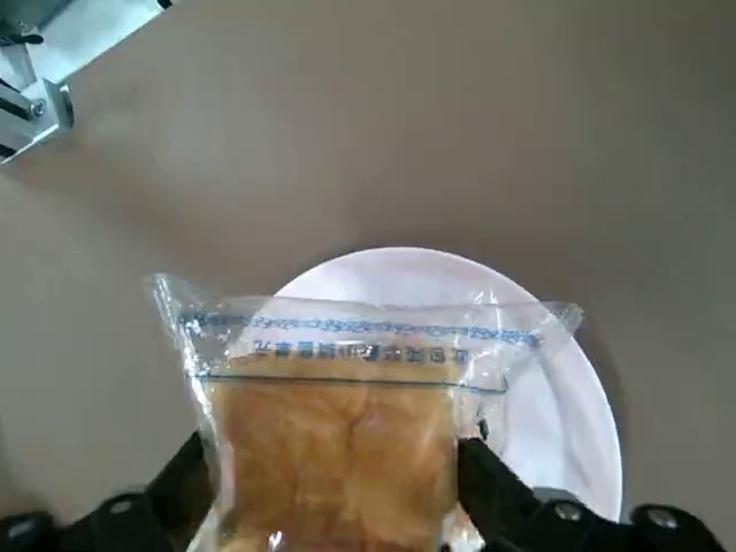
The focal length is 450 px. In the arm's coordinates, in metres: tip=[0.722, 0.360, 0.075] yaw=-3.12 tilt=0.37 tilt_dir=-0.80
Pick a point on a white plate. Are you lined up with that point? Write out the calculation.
White plate: at (564, 437)
Where the gripper would land: (345, 433)
Offset right in the image ≈ 0.079 m
Offset up in the image ≈ -0.008 m
Image right, in the arm's axes = (cos(yaw), sin(yaw)) = (cos(-3.12), sin(-3.12)) = (-1.000, -0.022)
Image up, in the arm's axes = (-sin(yaw), cos(yaw)) = (0.022, -1.000)
Move = offset right × image right + offset up × image up = 0.079 × (-1.000, -0.022) + (-0.008) × (0.022, -1.000) = (-0.079, 0.006) m
Goal = tip + move = (0.722, 0.360) + (-0.079, 0.006) = (0.643, 0.366) m
Length of the move = √((-0.079)² + 0.006²) = 0.079 m
Lined up (within 0.02 m)? 0.079 ≥ 0.02, so no
